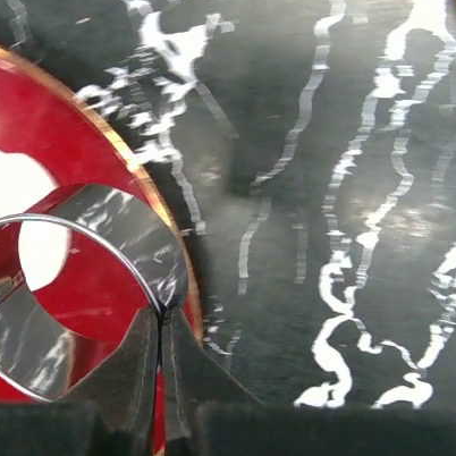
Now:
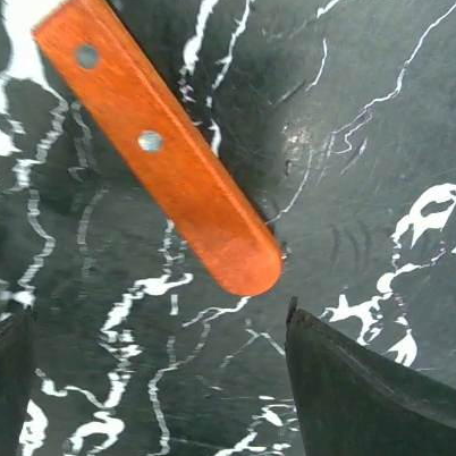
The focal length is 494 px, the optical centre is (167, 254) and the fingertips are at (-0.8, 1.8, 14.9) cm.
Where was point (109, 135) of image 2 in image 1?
out of view
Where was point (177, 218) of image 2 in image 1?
out of view
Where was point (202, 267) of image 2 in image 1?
out of view
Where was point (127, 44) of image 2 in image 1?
out of view
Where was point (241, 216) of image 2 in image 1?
out of view
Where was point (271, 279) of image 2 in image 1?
out of view
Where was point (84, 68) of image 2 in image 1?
out of view
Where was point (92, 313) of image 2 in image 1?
[429, 255]
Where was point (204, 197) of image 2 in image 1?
out of view
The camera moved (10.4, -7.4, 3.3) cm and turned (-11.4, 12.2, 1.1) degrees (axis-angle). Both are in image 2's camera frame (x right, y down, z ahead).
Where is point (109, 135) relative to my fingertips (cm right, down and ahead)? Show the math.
In image 1: out of view, so can't triangulate
Estimated depth ≈ 15.1 cm
Right of the camera = (x − centre x) × depth / focal length = (109 − 167) × 15.1 / 494 = -1.8 cm
Down from the camera = (y − centre y) × depth / focal length = (135 − 254) × 15.1 / 494 = -3.6 cm
Offset = (right, down, depth) − fingertips = (-1.8, -3.6, 15.1) − (-0.8, 1.8, 14.9) = (-1.0, -5.4, 0.2) cm
Would the fingertips close on that exact spot? no
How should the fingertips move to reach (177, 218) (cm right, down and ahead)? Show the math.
In image 1: out of view, so can't triangulate
Estimated depth ≈ 16.6 cm
Right of the camera = (x − centre x) × depth / focal length = (177 − 167) × 16.6 / 494 = 0.3 cm
Down from the camera = (y − centre y) × depth / focal length = (218 − 254) × 16.6 / 494 = -1.2 cm
Offset = (right, down, depth) − fingertips = (0.3, -1.2, 16.6) − (-0.8, 1.8, 14.9) = (1.1, -3.0, 1.7) cm
Would the fingertips close on that exact spot? no
